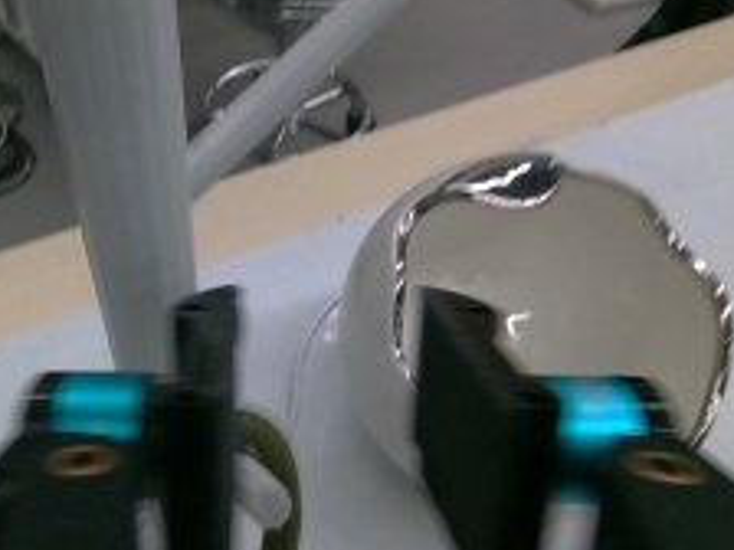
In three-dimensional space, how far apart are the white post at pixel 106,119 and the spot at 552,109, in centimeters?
It comes to 46.8 centimeters.
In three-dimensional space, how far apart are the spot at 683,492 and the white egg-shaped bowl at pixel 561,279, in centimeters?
It comes to 23.5 centimeters.
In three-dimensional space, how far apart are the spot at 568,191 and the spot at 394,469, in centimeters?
It comes to 12.8 centimeters.
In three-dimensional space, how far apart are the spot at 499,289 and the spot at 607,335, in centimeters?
It comes to 4.4 centimeters.
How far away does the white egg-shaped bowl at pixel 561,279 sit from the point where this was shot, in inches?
Somewhere near 11.8 inches.
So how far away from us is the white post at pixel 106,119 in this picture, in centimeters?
The white post at pixel 106,119 sits about 10.4 centimeters away.
